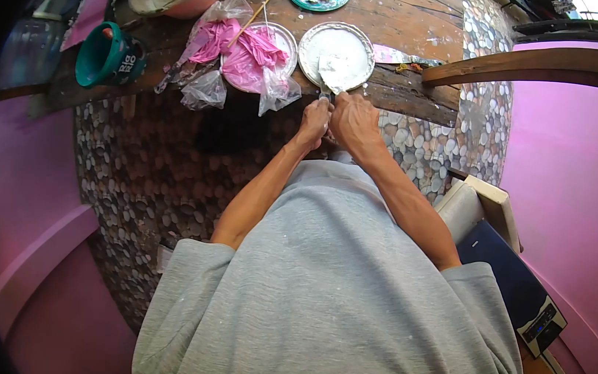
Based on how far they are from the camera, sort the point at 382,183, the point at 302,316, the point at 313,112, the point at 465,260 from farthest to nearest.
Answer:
the point at 465,260
the point at 313,112
the point at 382,183
the point at 302,316

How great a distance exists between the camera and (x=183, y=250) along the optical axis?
0.863ft

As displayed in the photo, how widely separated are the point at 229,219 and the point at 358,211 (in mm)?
192

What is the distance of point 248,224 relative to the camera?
0.341 meters

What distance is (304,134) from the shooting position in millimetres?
396

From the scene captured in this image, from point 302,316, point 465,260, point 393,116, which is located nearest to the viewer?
point 302,316

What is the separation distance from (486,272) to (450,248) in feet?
0.242

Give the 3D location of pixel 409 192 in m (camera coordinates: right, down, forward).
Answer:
(0.152, 0.007, 0.288)

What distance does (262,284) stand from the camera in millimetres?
210

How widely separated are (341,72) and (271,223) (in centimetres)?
37.6

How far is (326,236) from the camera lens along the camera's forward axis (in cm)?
27.6

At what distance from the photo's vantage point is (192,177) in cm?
129.8

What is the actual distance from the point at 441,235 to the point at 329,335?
0.725 feet

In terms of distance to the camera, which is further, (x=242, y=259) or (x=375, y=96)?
(x=375, y=96)

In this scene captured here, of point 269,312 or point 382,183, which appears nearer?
point 269,312

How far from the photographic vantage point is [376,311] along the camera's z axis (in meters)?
0.186

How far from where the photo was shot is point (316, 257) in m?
0.258

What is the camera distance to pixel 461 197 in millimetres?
953

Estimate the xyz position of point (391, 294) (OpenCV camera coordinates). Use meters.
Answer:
(0.086, 0.102, 0.184)

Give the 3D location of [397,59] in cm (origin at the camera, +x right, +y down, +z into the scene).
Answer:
(23.9, -32.6, 46.7)

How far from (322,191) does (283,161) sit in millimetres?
101

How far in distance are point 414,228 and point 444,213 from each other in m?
0.921

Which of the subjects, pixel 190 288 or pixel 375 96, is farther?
pixel 375 96
